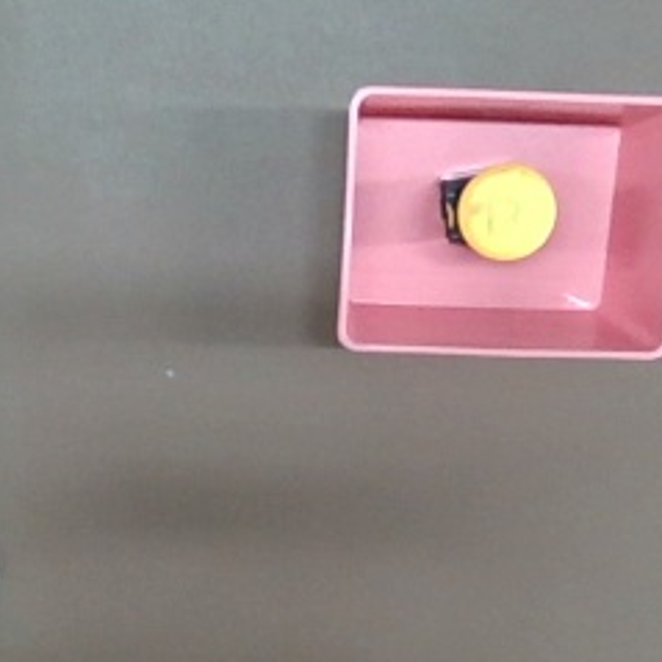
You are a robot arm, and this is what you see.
Ignoring horizontal offset, is the button down or up from the box near x=513, y=333 in the frame?
up

Is the button over 5.1 cm across? Return a boolean.
False

